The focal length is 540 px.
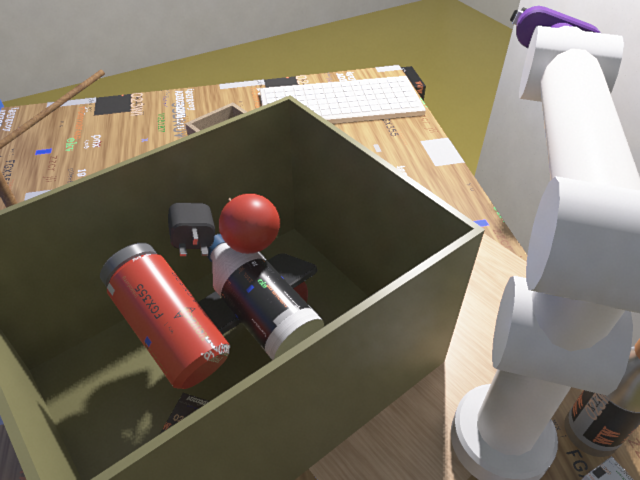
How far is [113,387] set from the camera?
2.045 ft

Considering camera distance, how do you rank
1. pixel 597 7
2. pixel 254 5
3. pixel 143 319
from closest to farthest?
pixel 143 319 < pixel 597 7 < pixel 254 5

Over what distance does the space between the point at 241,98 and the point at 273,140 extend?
1.433ft

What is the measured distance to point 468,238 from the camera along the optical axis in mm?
489

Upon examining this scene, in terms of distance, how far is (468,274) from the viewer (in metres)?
0.536

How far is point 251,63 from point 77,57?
85.6 cm

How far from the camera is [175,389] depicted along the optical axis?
2.040ft

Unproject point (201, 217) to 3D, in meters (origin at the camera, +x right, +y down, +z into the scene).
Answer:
(-0.126, -0.024, 0.578)

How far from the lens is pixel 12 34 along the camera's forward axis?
2462 mm

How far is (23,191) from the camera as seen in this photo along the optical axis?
2.862 feet

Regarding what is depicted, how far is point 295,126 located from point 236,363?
29.6 centimetres

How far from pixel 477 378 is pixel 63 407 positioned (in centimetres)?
47.1

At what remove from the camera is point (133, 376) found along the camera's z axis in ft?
2.078

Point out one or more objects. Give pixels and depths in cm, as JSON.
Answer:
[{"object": "plug", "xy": [191, 227], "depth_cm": 56.7}, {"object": "bottle", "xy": [261, 299], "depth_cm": 53.5}]

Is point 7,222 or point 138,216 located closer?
point 7,222

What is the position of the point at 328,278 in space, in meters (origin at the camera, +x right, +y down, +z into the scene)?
(0.012, 0.052, 0.741)

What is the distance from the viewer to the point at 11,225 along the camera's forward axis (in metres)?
0.521

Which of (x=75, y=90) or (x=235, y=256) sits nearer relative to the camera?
(x=235, y=256)
